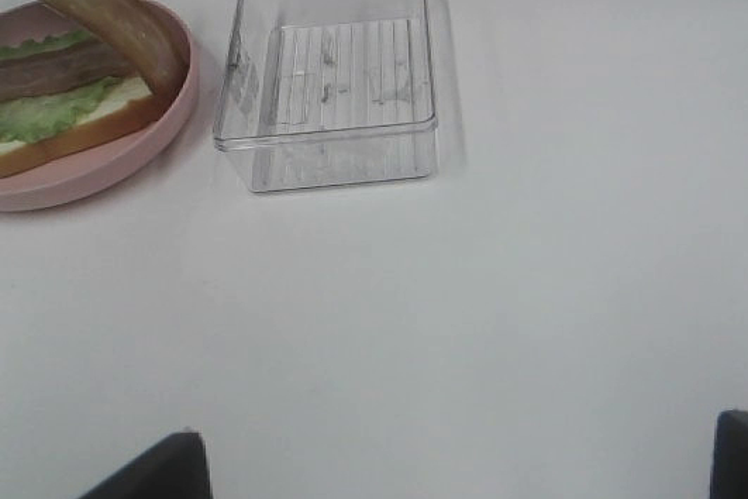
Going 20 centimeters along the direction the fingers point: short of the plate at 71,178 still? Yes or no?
Yes
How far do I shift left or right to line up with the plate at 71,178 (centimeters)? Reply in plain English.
Compared with the fingertips, the plate at 71,178 sits off to the side by 22.2 centimeters to the left.
